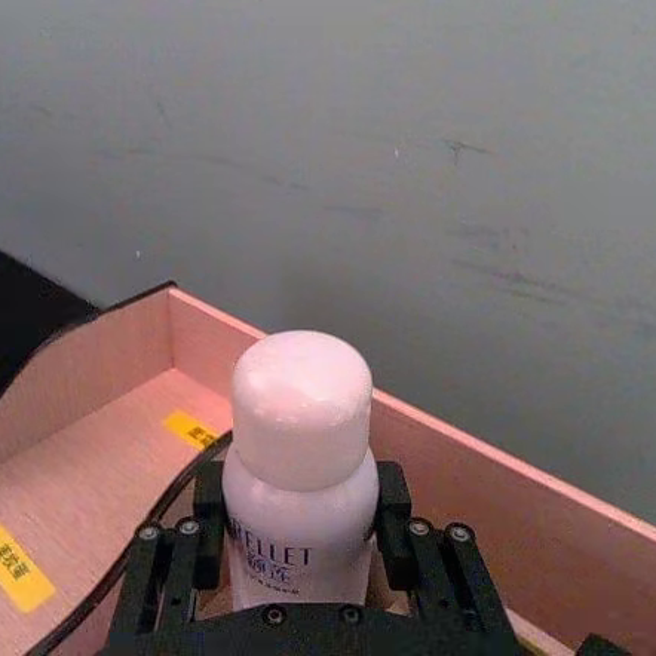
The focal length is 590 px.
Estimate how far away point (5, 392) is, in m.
0.273
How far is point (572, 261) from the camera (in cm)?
27.2
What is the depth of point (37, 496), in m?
0.267
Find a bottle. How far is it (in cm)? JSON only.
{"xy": [300, 477], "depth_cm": 13.4}
